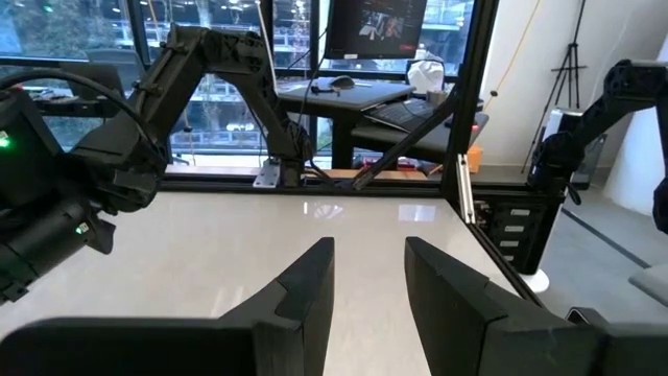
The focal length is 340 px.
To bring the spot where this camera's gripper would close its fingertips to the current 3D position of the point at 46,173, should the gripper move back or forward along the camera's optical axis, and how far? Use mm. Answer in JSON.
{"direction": "forward", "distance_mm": 129}

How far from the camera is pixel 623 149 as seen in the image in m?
3.11

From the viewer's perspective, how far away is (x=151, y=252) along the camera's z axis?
1.742ft

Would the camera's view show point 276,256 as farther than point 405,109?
No

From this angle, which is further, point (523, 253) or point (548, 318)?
point (523, 253)

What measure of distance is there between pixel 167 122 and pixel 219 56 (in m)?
0.12

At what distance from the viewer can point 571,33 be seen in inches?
125.87

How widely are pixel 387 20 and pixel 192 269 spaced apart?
1032 millimetres

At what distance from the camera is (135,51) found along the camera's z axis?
2.89 meters

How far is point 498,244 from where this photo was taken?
0.83 metres

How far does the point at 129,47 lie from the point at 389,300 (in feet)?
10.96

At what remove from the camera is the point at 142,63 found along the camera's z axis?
2.94 meters

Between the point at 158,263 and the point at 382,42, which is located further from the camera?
the point at 382,42

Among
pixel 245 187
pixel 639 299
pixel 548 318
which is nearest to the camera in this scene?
pixel 548 318

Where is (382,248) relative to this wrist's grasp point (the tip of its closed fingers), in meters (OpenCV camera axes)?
(0.068, 0.078, 0.474)

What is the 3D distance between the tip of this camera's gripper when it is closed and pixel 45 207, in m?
0.26

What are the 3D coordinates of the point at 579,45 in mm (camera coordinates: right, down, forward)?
(2364, -1422, 3255)

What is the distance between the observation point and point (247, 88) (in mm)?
516

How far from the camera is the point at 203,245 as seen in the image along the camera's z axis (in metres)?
0.56

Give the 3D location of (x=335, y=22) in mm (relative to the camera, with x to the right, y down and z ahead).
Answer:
(-4, -479, 953)

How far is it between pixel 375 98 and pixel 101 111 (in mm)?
1552

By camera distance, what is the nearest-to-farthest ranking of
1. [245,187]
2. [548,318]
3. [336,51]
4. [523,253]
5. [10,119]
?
[548,318] → [10,119] → [245,187] → [523,253] → [336,51]

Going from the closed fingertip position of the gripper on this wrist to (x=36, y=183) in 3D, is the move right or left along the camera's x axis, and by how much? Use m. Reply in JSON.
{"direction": "left", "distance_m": 0.219}

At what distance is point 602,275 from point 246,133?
296.0 centimetres

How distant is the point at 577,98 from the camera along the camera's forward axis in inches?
136.54

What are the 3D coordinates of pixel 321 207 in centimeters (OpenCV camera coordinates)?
(-3.2, 3.3, 70.9)

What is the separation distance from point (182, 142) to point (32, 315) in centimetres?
254.8
